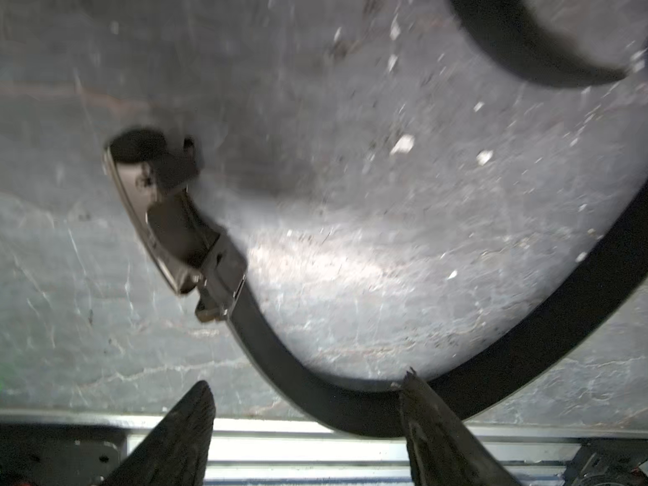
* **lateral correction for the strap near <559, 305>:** right
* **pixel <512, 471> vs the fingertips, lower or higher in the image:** lower
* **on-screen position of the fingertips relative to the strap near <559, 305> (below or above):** below
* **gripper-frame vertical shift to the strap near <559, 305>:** 1.6 inches down
